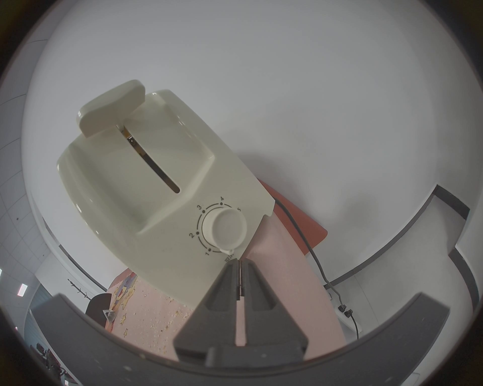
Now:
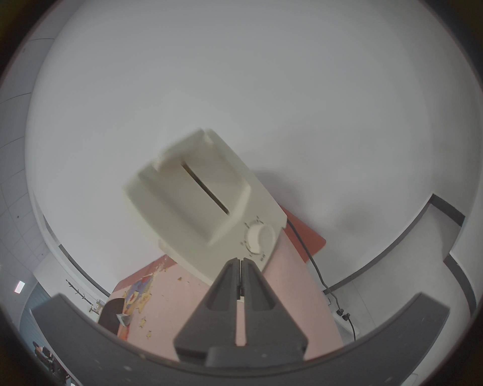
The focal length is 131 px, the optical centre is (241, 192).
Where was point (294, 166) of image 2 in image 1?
[289, 143]
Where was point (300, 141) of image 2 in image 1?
[295, 114]
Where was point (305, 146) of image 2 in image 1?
[301, 120]
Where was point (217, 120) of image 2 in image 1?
[198, 94]
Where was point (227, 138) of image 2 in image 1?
[209, 113]
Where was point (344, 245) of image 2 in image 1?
[347, 237]
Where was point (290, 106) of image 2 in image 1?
[281, 75]
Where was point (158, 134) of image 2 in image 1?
hidden
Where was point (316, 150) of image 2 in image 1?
[313, 125]
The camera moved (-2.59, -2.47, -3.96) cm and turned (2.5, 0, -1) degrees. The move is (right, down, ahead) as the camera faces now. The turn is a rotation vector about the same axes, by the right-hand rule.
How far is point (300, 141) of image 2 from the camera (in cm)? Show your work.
Same point in image 1: (295, 114)
Lens distortion: too large to triangulate
Depth: about 26.3 cm
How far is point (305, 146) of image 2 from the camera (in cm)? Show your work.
Same point in image 1: (301, 120)
Lens distortion: too large to triangulate
Depth: about 26.7 cm
